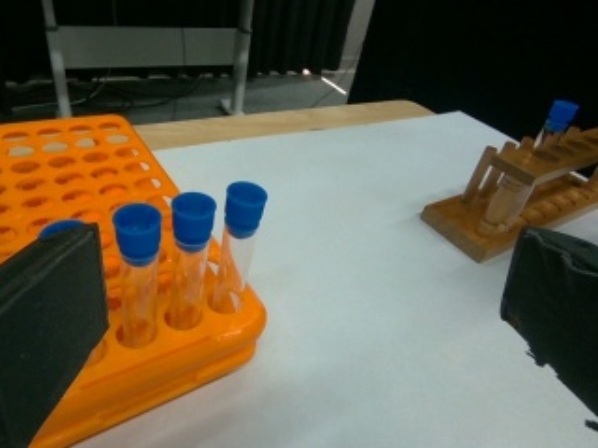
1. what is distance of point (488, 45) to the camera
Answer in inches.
46.4
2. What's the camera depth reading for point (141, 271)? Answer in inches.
5.8
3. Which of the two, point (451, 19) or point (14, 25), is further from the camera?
point (14, 25)
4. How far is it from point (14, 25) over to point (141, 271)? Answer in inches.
80.8
